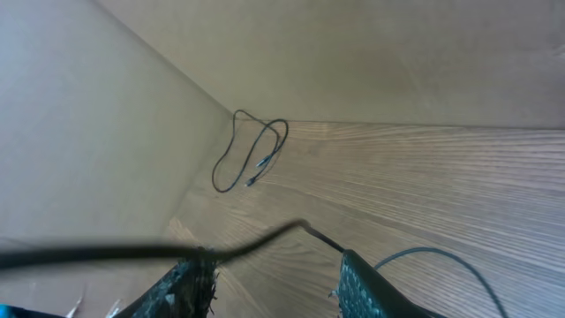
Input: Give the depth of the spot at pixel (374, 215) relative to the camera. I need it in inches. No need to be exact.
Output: Roughly 17 inches.
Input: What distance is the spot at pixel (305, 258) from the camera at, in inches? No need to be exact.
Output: Roughly 19 inches.
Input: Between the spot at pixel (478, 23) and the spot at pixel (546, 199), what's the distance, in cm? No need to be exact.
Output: Roughly 20 centimetres.
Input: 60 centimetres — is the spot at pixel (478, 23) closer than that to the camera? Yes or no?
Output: Yes.
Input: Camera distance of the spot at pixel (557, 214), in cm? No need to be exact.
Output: Roughly 29 centimetres.
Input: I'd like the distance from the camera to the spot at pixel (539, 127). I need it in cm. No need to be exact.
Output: Roughly 34 centimetres.
